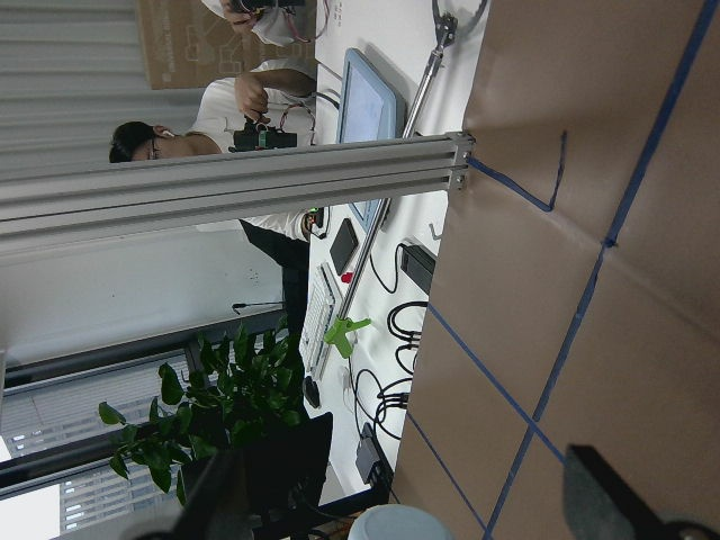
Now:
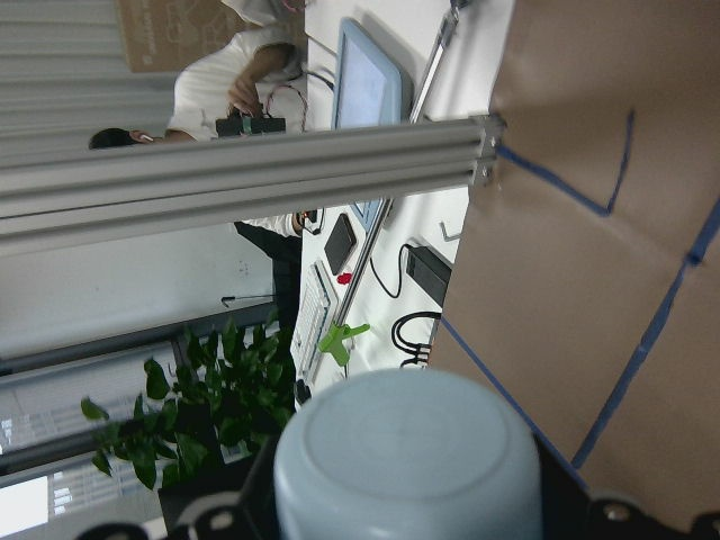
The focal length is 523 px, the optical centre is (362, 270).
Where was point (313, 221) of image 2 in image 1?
[319, 226]
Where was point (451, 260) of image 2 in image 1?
[436, 254]
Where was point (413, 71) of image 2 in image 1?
[407, 95]
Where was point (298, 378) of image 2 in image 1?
[306, 375]
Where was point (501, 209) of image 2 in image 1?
[473, 209]
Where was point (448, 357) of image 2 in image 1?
[434, 338]
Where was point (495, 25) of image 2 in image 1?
[472, 60]
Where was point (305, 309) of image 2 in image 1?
[312, 308]
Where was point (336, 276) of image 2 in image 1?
[340, 275]
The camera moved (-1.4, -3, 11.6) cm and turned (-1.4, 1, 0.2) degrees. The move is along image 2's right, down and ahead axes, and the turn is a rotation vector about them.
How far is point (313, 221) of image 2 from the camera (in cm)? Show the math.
In image 1: (319, 226)
Lens distortion: small
Without the rotation = (319, 226) rotated by (1.4, -1, -0.2) degrees = (310, 213)
Disparity in y = 213 - 221 = -8 px, too small to triangulate
Depth ≈ 125.7 cm
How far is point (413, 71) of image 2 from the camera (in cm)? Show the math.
In image 1: (407, 95)
Lens distortion: small
Without the rotation = (407, 95) rotated by (1.4, -1, -0.2) degrees = (398, 81)
Disparity in x = 398 - 413 = -15 px
Pixels from centre = 398 - 362 = 36 px
Depth = (focal length × move right - pixels from centre × move ahead) / disparity = (523 × (-1.4) - 36 × 11.6) / (-15) = (-732.2 - 417.6) / (-15) = -1149.8 / (-15) = 76.7 cm
